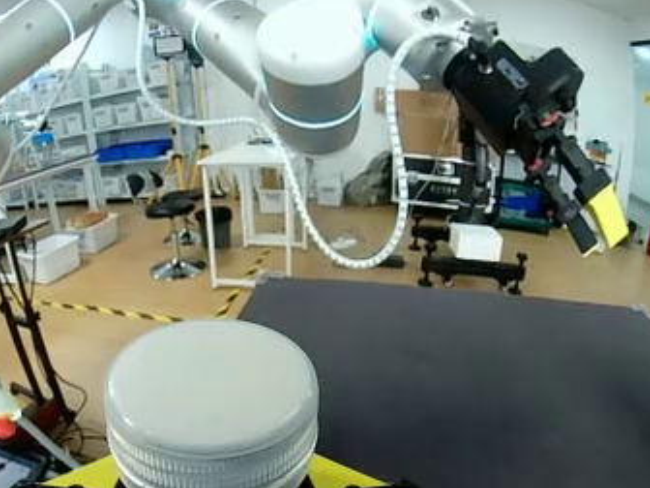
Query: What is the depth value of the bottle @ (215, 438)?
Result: The bottle @ (215, 438) sits about 6.1cm away.
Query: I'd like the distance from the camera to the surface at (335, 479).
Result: Depth: 9.1cm.
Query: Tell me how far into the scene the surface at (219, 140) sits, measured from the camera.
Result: The depth is 415.4cm.
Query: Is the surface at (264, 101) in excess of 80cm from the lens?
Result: No.
